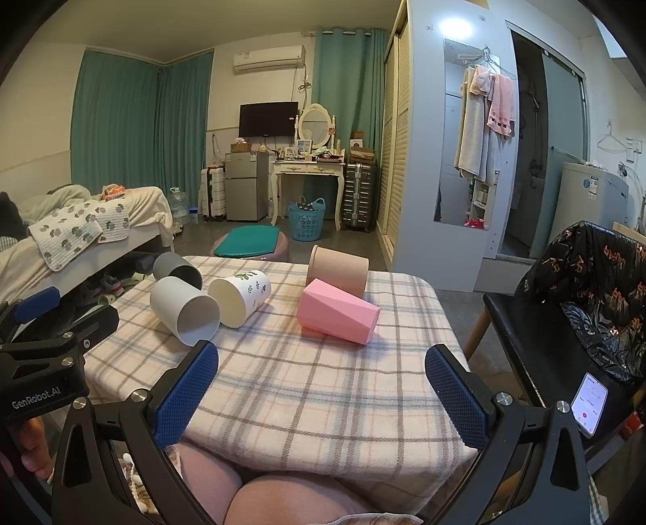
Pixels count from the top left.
In the comparison between the spot at <157, 239> and the spot at <321, 81>, the closer to the camera is the spot at <157, 239>.
Measured from the camera, the farther of the spot at <282, 90> and the spot at <424, 217> is the spot at <282, 90>.
The distance from the spot at <321, 81> to the spot at <466, 198> is 2.2 metres.
When the spot at <504, 320> and the spot at <466, 198> are compared by distance to the camera, the closer is the spot at <504, 320>.
The depth of the spot at <208, 425> is 0.2 metres.
A string stretched from the spot at <157, 239> to the spot at <504, 320> would measure 2.1 metres.
